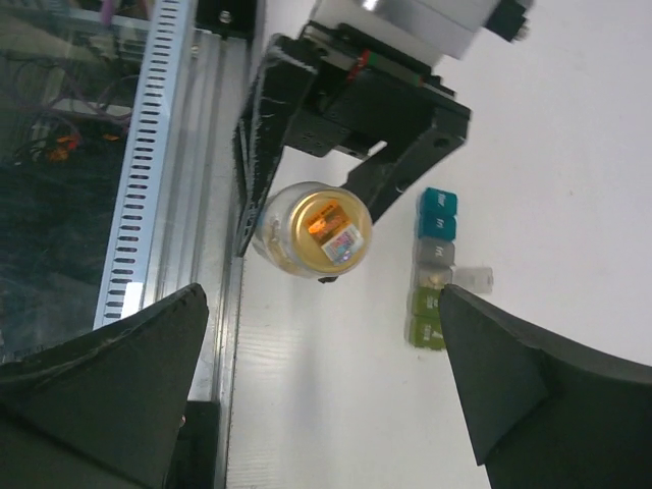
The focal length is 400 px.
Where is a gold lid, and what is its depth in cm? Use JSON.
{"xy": [333, 203], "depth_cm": 17.3}
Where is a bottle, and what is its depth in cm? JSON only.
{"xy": [313, 229], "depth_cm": 16.9}
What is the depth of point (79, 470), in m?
0.07
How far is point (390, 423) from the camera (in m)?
0.38
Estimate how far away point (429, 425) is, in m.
0.39
